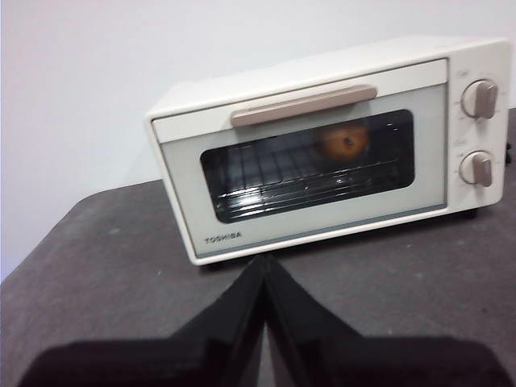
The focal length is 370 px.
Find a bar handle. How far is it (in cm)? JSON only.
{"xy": [348, 96], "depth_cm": 33.2}
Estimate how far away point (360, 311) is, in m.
0.346
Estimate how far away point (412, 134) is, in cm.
38.1
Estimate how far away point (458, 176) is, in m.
0.401
